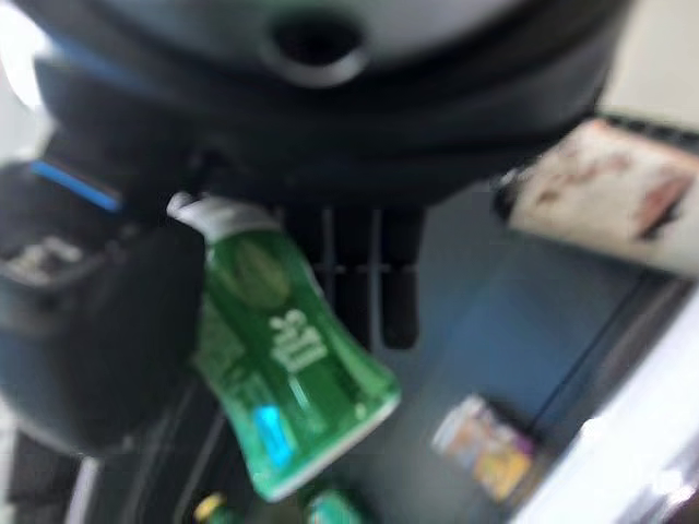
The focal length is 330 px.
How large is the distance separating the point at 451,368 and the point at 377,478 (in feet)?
0.615

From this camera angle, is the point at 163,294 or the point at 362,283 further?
the point at 362,283

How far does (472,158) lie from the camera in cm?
6.1

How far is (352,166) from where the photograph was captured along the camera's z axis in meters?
0.061

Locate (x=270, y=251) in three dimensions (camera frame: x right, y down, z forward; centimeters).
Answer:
(-2.0, -0.6, 8.5)

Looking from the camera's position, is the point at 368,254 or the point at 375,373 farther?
the point at 368,254

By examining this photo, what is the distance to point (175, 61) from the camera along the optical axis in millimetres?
45

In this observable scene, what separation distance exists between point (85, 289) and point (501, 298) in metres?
0.402

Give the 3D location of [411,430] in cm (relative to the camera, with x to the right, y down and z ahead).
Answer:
(8.3, 20.7, 43.6)

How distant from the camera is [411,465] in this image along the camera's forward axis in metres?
0.430

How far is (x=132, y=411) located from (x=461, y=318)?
0.393 metres

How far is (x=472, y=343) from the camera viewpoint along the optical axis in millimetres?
404

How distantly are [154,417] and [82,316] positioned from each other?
1.38 inches

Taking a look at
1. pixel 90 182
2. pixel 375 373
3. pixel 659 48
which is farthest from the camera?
pixel 659 48

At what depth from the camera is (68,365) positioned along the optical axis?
2.20 inches

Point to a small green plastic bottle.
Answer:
(286, 359)

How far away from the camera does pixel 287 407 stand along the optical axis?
0.230 feet

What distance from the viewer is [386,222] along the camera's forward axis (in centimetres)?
11.8
